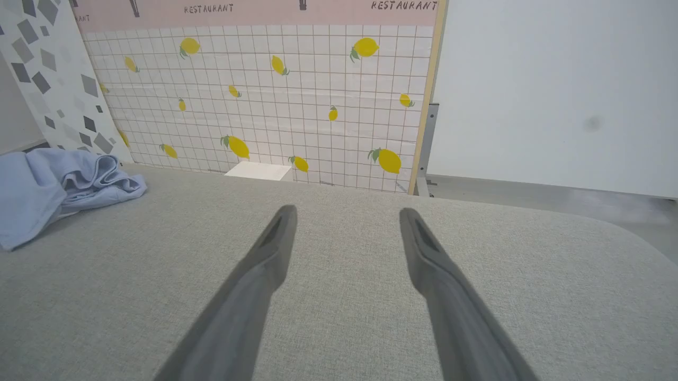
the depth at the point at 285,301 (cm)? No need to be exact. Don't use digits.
Twenty-five centimetres.

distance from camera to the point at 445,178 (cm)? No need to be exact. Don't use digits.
One hundred eleven centimetres.

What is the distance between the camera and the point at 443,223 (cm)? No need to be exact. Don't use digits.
Thirty-seven centimetres.

